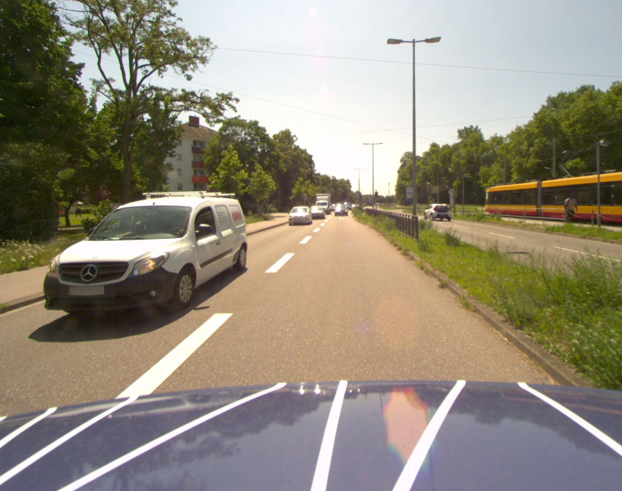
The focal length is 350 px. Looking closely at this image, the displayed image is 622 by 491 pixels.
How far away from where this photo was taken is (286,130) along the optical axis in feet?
243

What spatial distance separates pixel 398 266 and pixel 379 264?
572 mm

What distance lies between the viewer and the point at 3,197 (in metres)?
13.4

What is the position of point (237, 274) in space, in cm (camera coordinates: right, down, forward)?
(-165, 65, 845)

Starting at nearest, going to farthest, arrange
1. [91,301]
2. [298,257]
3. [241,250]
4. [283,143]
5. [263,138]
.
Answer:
[91,301] < [241,250] < [298,257] < [263,138] < [283,143]

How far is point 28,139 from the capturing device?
17.4 m

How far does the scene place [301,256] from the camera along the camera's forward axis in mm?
11331

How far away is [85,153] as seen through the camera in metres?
20.5

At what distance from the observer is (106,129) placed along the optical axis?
79.2 feet

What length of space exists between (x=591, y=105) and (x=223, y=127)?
6477 cm

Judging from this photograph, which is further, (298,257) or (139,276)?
(298,257)

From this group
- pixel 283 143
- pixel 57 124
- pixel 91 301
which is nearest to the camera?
pixel 91 301

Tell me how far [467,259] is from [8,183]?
16270mm

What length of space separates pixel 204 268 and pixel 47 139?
15638mm

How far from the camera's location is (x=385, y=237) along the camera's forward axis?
15331 mm

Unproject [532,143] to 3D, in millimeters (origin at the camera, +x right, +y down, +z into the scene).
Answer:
(48644, -22050, 69764)

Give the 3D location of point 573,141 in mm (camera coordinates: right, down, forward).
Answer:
(51266, -20051, 61207)

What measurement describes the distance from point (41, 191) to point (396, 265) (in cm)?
1449

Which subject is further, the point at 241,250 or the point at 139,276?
the point at 241,250

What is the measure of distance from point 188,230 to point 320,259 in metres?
5.16

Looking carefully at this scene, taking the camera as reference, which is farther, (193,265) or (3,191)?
(3,191)

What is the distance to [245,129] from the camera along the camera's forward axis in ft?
154

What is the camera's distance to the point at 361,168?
69.3 metres
